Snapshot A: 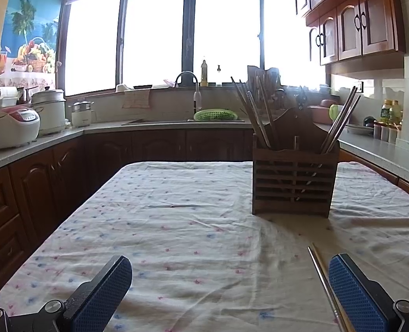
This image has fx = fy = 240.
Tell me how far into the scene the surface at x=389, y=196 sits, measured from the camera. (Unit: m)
Around 0.447 metres

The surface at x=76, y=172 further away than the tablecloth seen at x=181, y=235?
Yes

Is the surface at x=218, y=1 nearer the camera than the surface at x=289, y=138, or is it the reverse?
The surface at x=289, y=138

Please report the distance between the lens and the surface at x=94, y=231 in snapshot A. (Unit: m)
Around 0.348 metres

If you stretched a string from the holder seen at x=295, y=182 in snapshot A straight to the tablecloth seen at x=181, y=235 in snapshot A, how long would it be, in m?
Around 0.201 metres

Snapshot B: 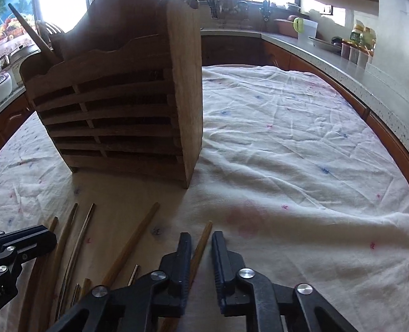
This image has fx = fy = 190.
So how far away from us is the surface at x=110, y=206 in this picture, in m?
Around 0.143 metres

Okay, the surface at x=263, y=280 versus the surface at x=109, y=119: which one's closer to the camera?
The surface at x=263, y=280

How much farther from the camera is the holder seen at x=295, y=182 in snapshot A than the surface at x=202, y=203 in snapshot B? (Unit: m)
0.234 metres

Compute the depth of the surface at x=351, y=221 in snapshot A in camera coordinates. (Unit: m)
Around 0.351 metres

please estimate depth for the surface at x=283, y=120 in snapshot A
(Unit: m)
Around 0.417 metres

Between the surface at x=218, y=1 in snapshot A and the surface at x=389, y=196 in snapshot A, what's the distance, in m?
Around 2.177 metres

